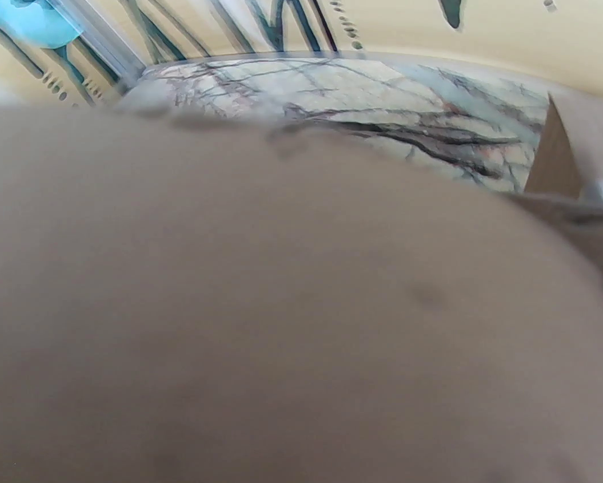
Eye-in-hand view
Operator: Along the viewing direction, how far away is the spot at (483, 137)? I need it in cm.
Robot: About 30.0cm from the camera.
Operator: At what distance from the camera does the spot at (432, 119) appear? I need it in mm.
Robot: The depth is 325mm.
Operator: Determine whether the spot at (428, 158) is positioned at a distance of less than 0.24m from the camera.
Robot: No
